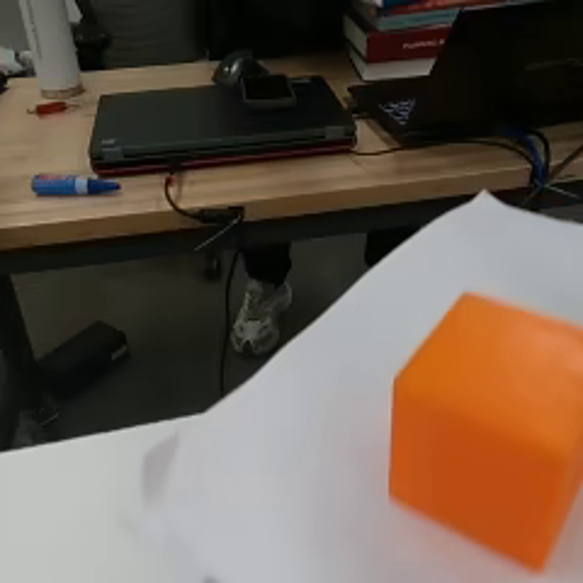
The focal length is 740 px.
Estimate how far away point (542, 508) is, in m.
0.16
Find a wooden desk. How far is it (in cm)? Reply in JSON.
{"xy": [154, 205], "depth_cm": 92.2}
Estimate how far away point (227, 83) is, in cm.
120.0
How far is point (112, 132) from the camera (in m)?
1.02
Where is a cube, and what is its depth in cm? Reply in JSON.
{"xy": [501, 426], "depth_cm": 15.2}
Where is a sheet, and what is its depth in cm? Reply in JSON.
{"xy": [304, 462], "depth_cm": 19.6}
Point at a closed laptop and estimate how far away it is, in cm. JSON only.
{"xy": [219, 117], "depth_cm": 105.4}
